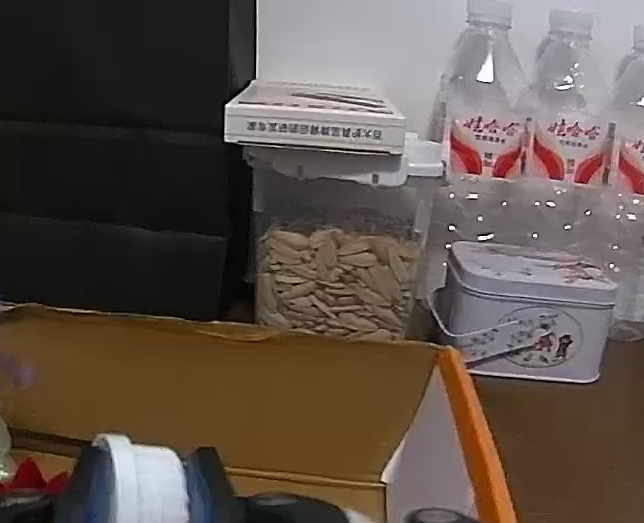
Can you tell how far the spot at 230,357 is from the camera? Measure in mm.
~299mm
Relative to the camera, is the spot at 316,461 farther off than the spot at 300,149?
no
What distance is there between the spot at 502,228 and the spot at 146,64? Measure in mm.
~262mm
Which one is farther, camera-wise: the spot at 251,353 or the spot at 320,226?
the spot at 320,226
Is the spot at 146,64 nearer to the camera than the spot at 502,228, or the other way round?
the spot at 146,64
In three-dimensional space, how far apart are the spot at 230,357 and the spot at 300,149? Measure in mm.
~141mm
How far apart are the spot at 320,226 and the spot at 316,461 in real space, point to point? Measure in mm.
~164mm
